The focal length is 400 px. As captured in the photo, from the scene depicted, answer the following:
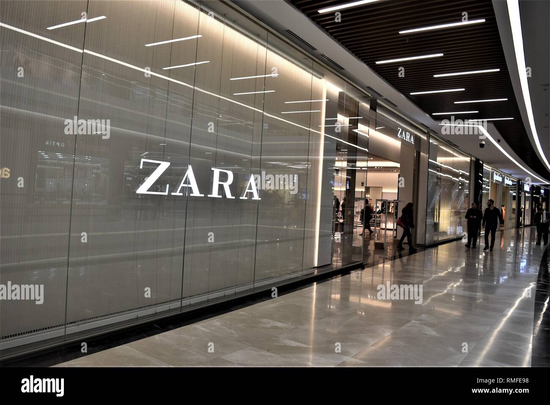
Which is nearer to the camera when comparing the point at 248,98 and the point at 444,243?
the point at 248,98

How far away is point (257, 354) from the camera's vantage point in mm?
4070

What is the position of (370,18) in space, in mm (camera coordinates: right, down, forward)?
(1477, -2846, 6133)

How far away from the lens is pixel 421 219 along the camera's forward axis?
52.8 ft

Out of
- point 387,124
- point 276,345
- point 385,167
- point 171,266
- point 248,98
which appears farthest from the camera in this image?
point 385,167

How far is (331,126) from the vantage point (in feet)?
29.7

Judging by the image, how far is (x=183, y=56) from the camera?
5289 mm

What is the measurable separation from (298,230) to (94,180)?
4.55 m

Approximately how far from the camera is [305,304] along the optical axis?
6266mm

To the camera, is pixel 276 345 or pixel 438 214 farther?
pixel 438 214

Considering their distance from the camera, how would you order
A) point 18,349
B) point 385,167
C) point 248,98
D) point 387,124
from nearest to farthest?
point 18,349 → point 248,98 → point 387,124 → point 385,167

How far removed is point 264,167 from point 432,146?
454 inches

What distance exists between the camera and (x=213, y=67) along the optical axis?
579 cm

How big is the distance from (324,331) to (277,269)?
102 inches

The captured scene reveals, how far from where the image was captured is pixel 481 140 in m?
15.8

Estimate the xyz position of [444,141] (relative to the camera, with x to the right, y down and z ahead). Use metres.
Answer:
(7.34, -2.64, 17.11)

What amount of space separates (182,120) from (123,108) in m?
0.88

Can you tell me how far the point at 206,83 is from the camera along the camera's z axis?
5676mm

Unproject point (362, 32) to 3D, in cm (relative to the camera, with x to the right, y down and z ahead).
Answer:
(148, -286, 669)

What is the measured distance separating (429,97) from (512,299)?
17.8 feet

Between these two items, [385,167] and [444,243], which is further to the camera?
[385,167]

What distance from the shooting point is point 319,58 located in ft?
26.2

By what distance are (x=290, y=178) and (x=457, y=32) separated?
3.73 meters
